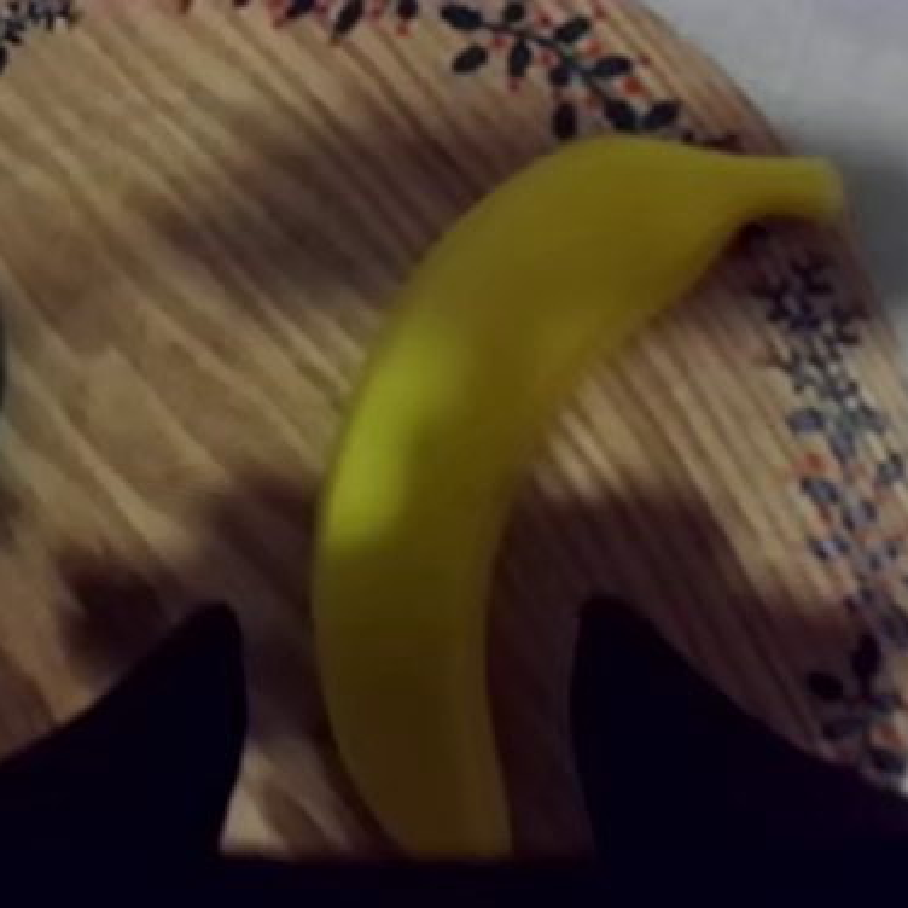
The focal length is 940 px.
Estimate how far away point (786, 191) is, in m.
0.15
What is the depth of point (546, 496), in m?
0.18
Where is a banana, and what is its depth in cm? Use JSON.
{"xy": [505, 363], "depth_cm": 14.5}
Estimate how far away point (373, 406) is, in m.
0.15
